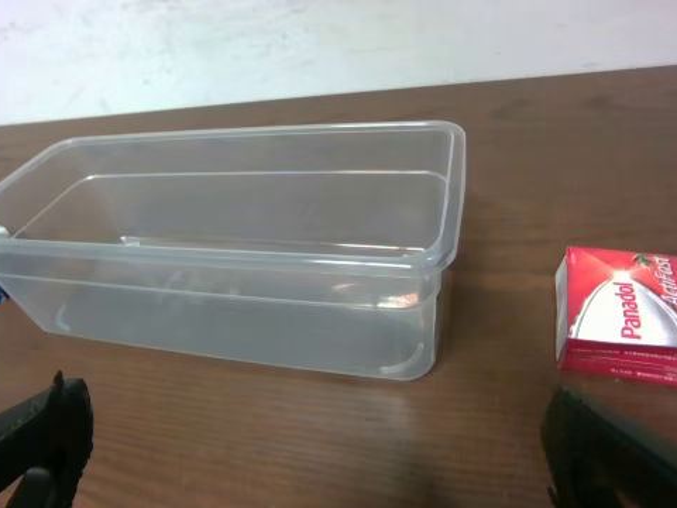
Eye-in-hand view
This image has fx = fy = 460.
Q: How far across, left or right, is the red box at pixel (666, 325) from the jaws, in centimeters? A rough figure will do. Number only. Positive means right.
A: +17
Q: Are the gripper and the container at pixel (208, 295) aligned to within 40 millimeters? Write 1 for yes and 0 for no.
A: 0
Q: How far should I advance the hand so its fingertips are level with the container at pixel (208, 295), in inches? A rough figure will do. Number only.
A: 5
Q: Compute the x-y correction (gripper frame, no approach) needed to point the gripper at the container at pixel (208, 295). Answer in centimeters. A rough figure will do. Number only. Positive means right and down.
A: (-6, +5)
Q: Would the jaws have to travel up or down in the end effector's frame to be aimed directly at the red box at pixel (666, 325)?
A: down
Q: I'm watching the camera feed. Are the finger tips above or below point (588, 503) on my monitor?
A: above
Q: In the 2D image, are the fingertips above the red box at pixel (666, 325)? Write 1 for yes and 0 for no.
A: 0
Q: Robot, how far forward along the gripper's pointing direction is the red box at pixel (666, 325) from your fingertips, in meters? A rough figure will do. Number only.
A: 0.11
